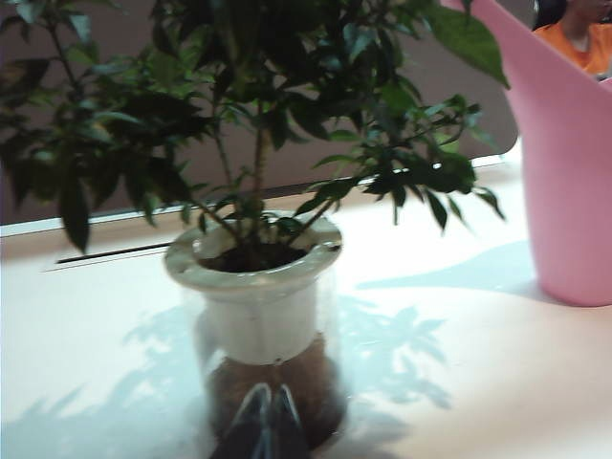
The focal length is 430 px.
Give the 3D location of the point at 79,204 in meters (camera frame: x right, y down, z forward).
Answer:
(-0.096, -0.011, 0.178)

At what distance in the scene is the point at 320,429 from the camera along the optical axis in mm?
291

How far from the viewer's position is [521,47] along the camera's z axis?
0.318 m

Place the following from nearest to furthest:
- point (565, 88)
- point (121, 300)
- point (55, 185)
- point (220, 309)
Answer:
point (55, 185) → point (220, 309) → point (565, 88) → point (121, 300)

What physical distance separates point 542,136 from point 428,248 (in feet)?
0.713

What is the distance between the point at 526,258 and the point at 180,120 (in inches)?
17.44

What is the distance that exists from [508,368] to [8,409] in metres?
0.397

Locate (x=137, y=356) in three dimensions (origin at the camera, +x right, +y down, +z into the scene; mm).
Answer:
(-159, 113, 393)

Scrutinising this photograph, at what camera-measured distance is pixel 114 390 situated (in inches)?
13.96

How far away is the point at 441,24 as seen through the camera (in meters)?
0.167

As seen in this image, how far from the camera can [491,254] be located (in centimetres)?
51.7

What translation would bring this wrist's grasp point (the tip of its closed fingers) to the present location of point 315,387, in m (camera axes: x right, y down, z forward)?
(0.010, 0.065, 0.190)

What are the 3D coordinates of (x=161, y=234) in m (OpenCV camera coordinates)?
(-0.227, 0.006, 0.646)

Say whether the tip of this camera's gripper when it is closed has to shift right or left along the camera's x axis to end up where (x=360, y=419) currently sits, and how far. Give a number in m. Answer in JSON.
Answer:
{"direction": "right", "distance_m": 0.042}

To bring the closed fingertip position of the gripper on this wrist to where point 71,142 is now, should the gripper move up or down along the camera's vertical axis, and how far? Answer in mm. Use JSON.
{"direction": "up", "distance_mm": 68}

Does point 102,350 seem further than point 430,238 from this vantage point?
No

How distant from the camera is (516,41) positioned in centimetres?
31.7

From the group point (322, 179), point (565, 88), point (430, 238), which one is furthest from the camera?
point (322, 179)

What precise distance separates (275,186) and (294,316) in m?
0.513

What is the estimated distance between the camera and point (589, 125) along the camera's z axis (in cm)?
33.0

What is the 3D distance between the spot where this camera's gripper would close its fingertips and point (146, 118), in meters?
0.136

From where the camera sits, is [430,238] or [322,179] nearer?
[430,238]

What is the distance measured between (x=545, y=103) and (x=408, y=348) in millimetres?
225

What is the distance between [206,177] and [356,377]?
46.8 cm

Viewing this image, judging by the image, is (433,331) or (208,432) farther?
(433,331)

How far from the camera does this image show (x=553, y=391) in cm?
32.0

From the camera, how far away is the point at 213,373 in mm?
284
